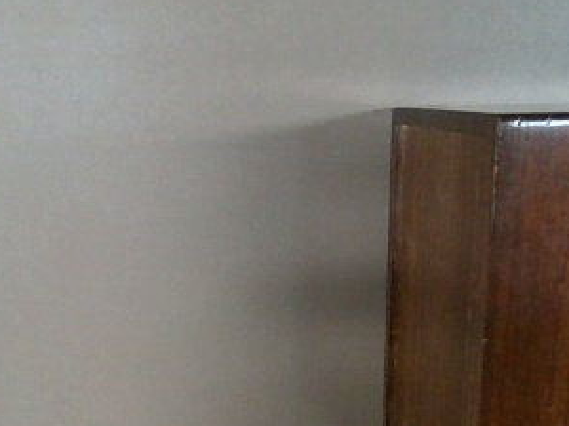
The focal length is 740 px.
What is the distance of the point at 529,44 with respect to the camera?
22.75 inches

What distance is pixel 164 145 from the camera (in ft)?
1.84

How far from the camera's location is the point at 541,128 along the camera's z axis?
36.8cm

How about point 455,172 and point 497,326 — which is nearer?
point 497,326

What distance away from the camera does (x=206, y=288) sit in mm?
581

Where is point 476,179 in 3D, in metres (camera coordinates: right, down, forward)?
(0.099, -0.016, 0.394)

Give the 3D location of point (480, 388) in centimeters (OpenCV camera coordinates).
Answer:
(10.1, 9.2, 38.5)

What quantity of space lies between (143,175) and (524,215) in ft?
0.97

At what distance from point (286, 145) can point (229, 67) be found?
72mm

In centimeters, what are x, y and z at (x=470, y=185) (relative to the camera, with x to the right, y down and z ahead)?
(9.7, -1.4, 40.1)

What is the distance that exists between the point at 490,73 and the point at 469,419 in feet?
0.93

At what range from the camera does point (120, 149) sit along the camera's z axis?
55.9 centimetres

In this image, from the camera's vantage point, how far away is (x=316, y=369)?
0.60m

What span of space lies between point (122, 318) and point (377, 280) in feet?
0.67

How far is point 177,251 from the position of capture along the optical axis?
22.60 inches

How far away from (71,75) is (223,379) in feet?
0.87

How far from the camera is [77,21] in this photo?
542 millimetres

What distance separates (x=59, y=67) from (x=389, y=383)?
35.2cm

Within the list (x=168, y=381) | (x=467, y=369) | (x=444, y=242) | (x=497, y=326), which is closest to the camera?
(x=497, y=326)

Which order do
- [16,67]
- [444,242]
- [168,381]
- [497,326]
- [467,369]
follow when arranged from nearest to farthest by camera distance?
[497,326] → [467,369] → [444,242] → [16,67] → [168,381]

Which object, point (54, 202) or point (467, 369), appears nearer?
point (467, 369)

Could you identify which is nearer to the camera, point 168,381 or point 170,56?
point 170,56

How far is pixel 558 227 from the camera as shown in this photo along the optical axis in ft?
1.23
